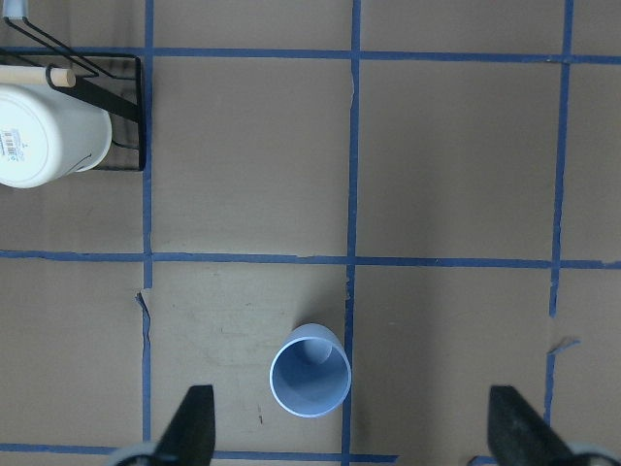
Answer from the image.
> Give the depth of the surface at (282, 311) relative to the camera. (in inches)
21.2 in
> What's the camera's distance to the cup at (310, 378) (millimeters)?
516 mm
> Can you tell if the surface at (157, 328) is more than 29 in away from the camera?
no
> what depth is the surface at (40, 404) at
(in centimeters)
54.6 cm
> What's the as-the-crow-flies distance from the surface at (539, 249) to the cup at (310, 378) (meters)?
0.306 m
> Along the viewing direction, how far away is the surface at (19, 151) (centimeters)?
37.3 cm
